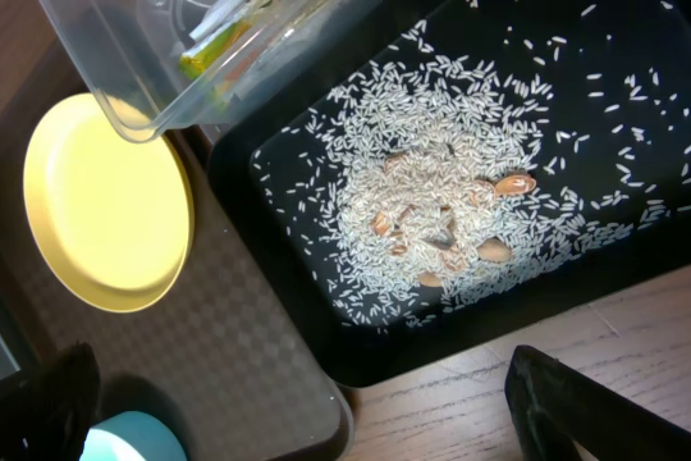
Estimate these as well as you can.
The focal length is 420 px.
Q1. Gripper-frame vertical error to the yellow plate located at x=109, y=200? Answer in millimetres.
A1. 58mm down

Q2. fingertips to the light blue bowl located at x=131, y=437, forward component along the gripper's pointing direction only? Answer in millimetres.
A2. 180mm

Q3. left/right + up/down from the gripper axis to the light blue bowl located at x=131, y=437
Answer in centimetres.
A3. 14.7cm left and 24.6cm down

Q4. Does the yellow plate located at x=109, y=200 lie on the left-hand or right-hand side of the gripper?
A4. left

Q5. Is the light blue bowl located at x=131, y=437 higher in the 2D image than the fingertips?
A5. no

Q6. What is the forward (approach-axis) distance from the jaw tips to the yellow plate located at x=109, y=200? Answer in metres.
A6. 0.269m

